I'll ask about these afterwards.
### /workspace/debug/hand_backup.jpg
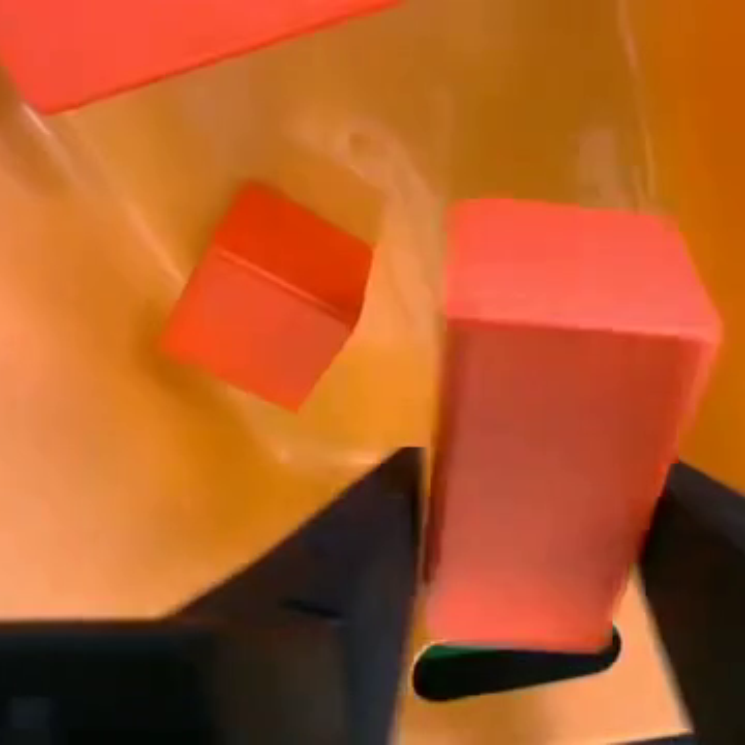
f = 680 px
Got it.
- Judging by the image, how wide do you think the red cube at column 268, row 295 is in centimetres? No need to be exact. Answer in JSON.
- {"result_cm": 3}
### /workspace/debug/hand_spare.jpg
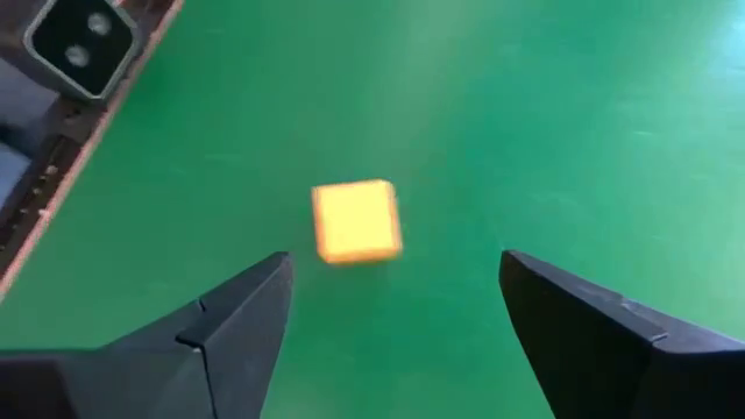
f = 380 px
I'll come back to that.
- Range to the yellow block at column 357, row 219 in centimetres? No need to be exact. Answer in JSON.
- {"result_cm": 15}
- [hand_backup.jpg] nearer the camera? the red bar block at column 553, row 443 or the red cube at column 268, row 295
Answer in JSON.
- {"result": "red bar block"}
